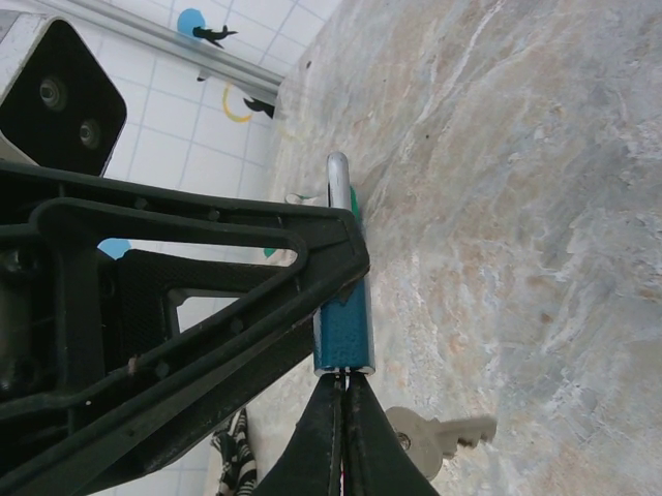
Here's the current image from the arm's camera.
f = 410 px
I need to know: is the point at column 273, row 451 nearer the camera than the point at column 20, row 370 is? Reply YES or NO.
Answer: NO
I need to know: is the point at column 361, row 404 nearer the camera than the point at column 590, row 92 is? Reply YES or NO.
Answer: YES
I need to know: is the point at column 333, row 335 nearer the camera than the point at column 575, row 260 is? Reply YES or NO.
Answer: YES
how far away is the point at column 146, row 364 from the point at column 273, row 451
I need it in m.
Answer: approximately 0.374 m
For the log: distance between the point at column 333, row 335 and the point at column 590, row 92 (m)?
Answer: approximately 0.167 m
Roughly how far is the point at column 20, row 370 from the point at column 575, row 260 in the actual scene (m)?
Answer: approximately 0.182 m
Tell me the distance from the viewpoint to the point at column 146, row 364. I need it in m.
Answer: approximately 0.071 m
